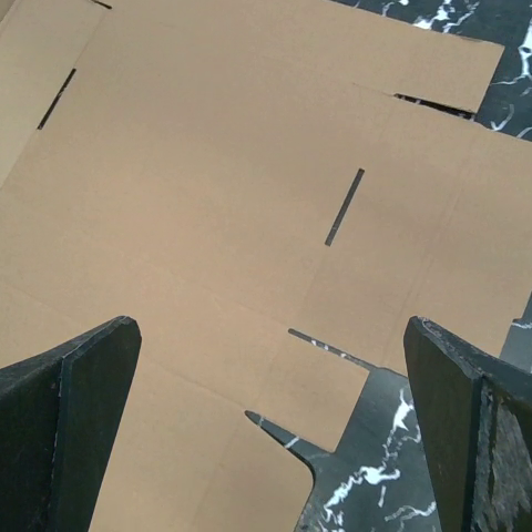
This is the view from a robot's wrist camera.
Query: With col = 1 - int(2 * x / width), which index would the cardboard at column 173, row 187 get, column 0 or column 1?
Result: column 1
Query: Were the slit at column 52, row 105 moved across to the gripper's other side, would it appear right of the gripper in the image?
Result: yes
